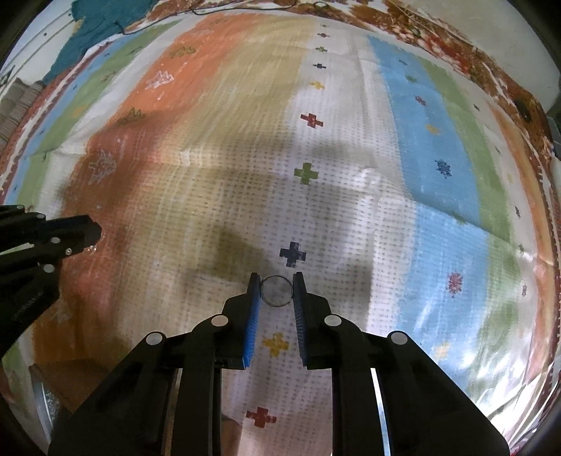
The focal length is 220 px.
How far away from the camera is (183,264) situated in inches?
5.08

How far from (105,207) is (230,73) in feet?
0.606

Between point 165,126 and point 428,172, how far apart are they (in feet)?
0.797

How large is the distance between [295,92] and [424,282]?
7.79 inches

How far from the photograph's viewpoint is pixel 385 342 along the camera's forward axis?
6.4 cm

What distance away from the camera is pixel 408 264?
131 millimetres

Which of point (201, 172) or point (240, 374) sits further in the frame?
point (201, 172)

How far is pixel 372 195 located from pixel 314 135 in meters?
0.066

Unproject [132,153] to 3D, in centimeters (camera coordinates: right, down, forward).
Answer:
(-13.2, -6.8, 15.2)

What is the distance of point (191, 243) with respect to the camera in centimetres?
13.3

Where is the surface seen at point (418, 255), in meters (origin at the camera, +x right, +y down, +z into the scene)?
(0.101, 0.019, 0.132)

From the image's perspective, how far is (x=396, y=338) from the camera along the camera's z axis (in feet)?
0.206

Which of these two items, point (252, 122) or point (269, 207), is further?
point (252, 122)

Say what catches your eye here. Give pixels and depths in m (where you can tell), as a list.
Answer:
- dark blue cross [293,254]: 0.133 m
- thin metal ring [276,290]

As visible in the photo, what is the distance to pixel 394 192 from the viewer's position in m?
0.141

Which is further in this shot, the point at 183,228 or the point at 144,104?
the point at 144,104

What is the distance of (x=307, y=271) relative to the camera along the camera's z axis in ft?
0.426

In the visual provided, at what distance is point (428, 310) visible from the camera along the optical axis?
0.406 ft
